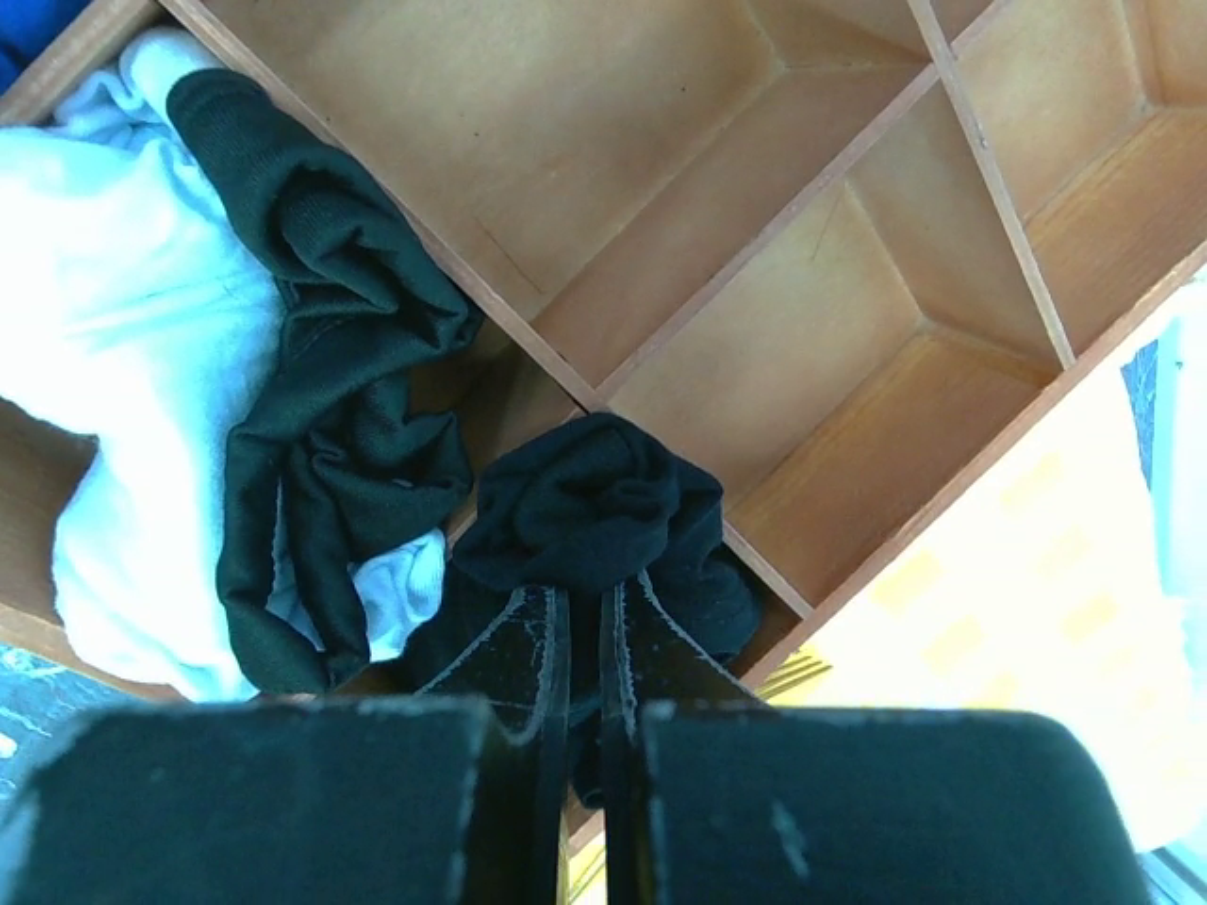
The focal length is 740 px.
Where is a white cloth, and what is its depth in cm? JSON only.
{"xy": [140, 319], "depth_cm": 9.6}
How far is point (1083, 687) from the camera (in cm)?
33.7
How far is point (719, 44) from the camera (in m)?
0.150
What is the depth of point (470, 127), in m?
0.140
